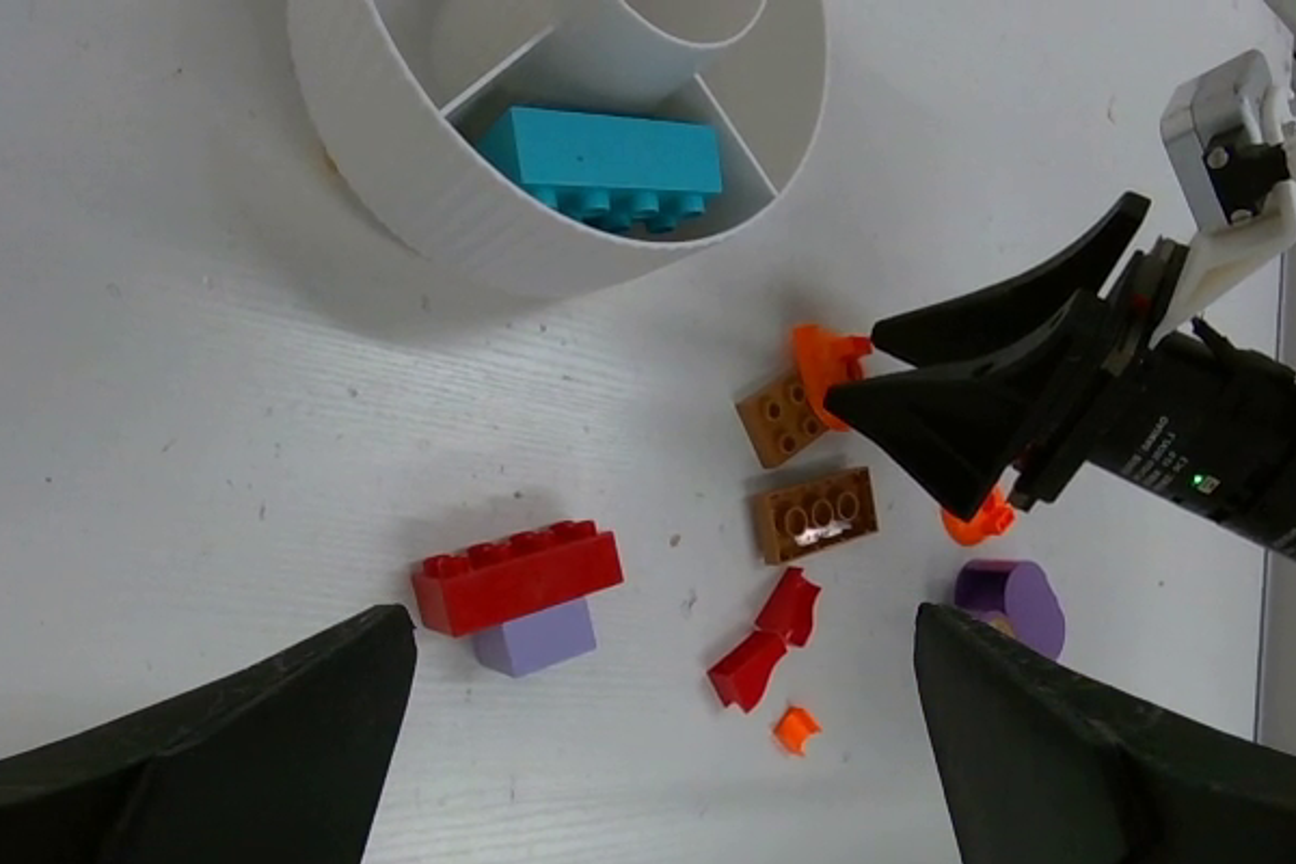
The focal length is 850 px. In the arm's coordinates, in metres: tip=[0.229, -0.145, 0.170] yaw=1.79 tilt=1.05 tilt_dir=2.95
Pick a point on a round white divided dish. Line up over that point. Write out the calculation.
Round white divided dish: pixel (398, 113)
Going straight down, the gripper lands at: (397, 594)
Gap right in the picture ~ -0.025 m
Gap up in the picture ~ 0.119 m
Picture right, in the arm's axes = (cos(yaw), sin(yaw)) = (cos(1.79), sin(1.79)) = (-0.217, 0.976)
Picture up, in the arm's axes = (-sin(yaw), cos(yaw)) = (-0.976, -0.217)
Move = gap right * picture right + gap up * picture up = -0.025 * (-0.217, 0.976) + 0.119 * (-0.976, -0.217) = (-0.111, -0.050) m
Target = tip + move = (0.229, -0.145) + (-0.111, -0.050) = (0.118, -0.195) m
Length of the move = sqrt((-0.111)**2 + (-0.050)**2) = 0.122 m
Lined up before moving (within 0.02 m)? 0.122 >= 0.02, so no
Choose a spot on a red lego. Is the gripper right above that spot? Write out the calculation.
Red lego: pixel (491, 584)
Going straight down, the gripper lands at: (397, 594)
Gap right in the picture ~ 0.021 m
Gap up in the picture ~ 0.003 m
Picture right, in the arm's axes = (cos(yaw), sin(yaw)) = (cos(1.79), sin(1.79)) = (-0.217, 0.976)
Picture up, in the arm's axes = (-sin(yaw), cos(yaw)) = (-0.976, -0.217)
Move = gap right * picture right + gap up * picture up = 0.021 * (-0.217, 0.976) + 0.003 * (-0.976, -0.217) = (-0.007, 0.020) m
Target = tip + move = (0.229, -0.145) + (-0.007, 0.020) = (0.222, -0.125) m
Length of the move = sqrt((-0.007)**2 + 0.020**2) = 0.021 m
Lined up (within 0.02 m)? 0.021 >= 0.02, so no
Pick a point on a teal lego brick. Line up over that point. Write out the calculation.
Teal lego brick: pixel (614, 171)
Going straight down, the gripper lands at: (397, 594)
Gap right in the picture ~ 0.030 m
Gap up in the picture ~ 0.115 m
Picture right, in the arm's axes = (cos(yaw), sin(yaw)) = (cos(1.79), sin(1.79)) = (-0.217, 0.976)
Picture up, in the arm's axes = (-sin(yaw), cos(yaw)) = (-0.976, -0.217)
Move = gap right * picture right + gap up * picture up = 0.030 * (-0.217, 0.976) + 0.115 * (-0.976, -0.217) = (-0.119, 0.004) m
Target = tip + move = (0.229, -0.145) + (-0.119, 0.004) = (0.110, -0.141) m
Length of the move = sqrt((-0.119)**2 + 0.004**2) = 0.119 m
Lined up before moving (within 0.02 m)? 0.119 >= 0.02, so no
